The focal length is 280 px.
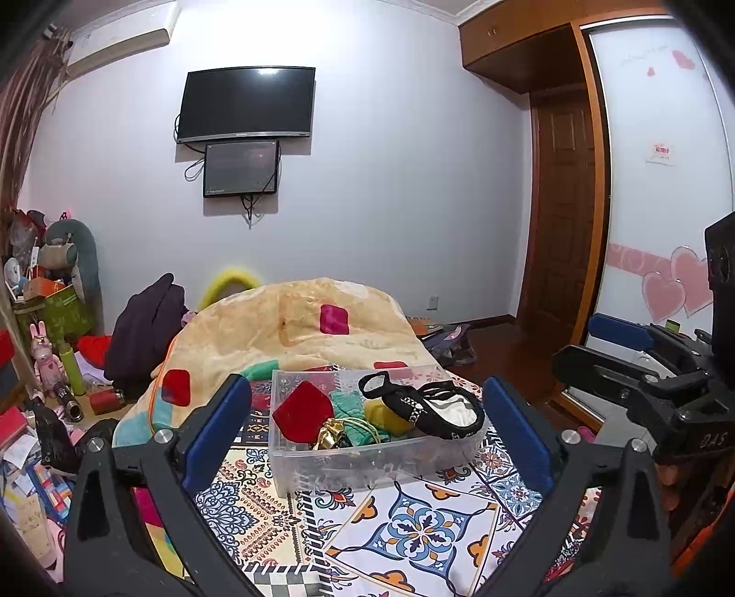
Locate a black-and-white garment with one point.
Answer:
(441,407)

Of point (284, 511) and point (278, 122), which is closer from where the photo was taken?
point (284, 511)

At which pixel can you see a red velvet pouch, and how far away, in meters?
(301,409), 0.293 meters

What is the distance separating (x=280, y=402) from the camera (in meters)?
0.327

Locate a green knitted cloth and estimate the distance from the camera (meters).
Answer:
(352, 407), 0.326 meters

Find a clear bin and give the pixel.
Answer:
[368,464]

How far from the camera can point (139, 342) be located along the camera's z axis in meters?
0.589

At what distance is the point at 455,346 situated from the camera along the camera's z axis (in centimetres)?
155.6

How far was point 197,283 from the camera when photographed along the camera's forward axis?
135.8cm

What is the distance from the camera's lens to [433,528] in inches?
8.35

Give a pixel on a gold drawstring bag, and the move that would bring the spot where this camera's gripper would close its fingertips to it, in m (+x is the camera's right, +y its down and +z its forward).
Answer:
[332, 434], offset (-0.038, 0.112, 0.143)

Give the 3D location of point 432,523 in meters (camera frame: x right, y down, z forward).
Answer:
(0.067, 0.238, 0.219)

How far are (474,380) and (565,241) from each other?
1209 mm

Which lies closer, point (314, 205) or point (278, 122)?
point (278, 122)

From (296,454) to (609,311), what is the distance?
1.331m

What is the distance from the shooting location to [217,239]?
1.336 m

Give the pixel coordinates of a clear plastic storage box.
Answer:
(294, 464)

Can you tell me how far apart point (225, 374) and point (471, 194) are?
183.5 cm

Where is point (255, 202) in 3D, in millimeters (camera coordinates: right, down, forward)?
(-595, -499, 1354)

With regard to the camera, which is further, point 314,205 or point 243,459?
point 314,205

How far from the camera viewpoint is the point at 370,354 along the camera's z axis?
0.704m

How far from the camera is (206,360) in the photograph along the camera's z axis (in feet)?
1.967

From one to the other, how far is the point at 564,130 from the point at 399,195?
1421mm
